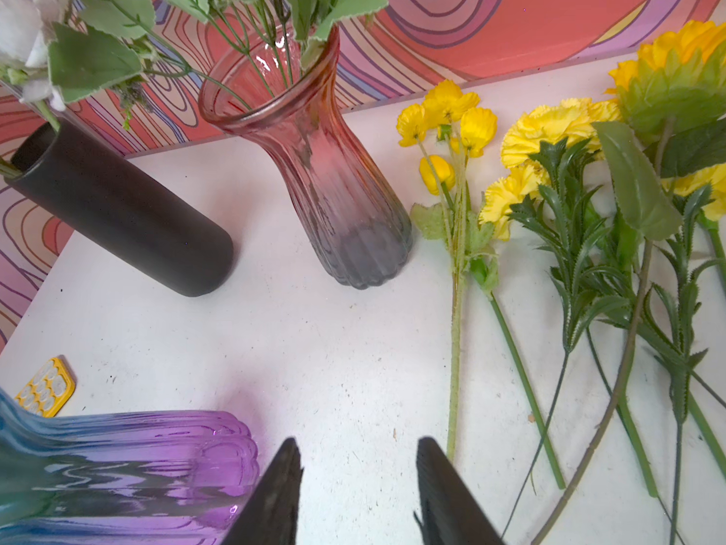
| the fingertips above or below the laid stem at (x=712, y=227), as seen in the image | below |
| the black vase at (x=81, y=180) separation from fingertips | 36.2 cm |
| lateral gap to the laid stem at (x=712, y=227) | right 28.6 cm |
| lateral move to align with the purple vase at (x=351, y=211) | left 0.7 cm |
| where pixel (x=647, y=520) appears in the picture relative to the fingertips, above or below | below |
